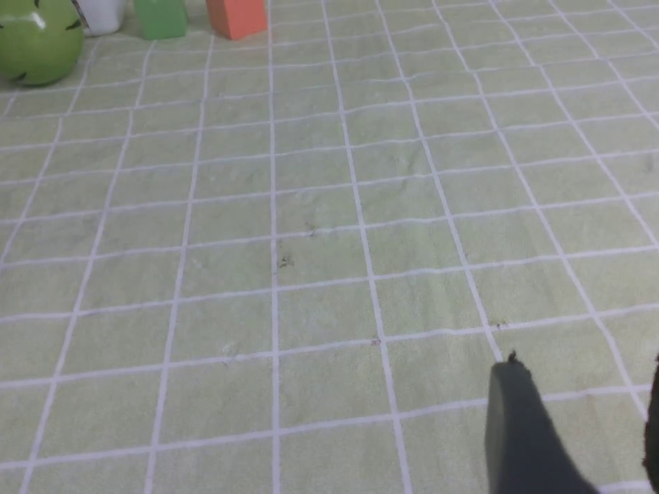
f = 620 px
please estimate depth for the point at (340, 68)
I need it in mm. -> Roughly 476 mm.
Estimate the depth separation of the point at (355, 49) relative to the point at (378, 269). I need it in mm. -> Roughly 181 mm.
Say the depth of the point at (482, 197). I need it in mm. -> Roughly 349 mm.
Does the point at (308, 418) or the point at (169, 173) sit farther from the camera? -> The point at (169, 173).
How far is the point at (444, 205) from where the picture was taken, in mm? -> Roughly 347 mm.
